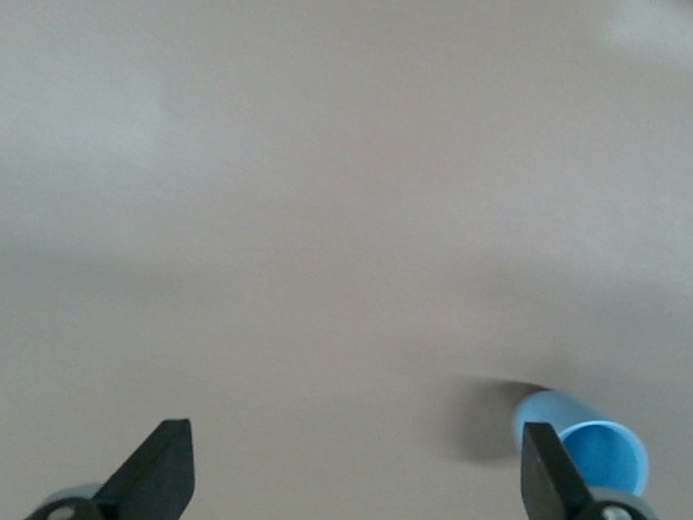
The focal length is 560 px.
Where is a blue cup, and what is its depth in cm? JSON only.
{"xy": [607, 453], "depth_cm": 44.6}
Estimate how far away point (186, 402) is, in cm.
47.3
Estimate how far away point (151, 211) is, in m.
0.459
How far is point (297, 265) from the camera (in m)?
0.472
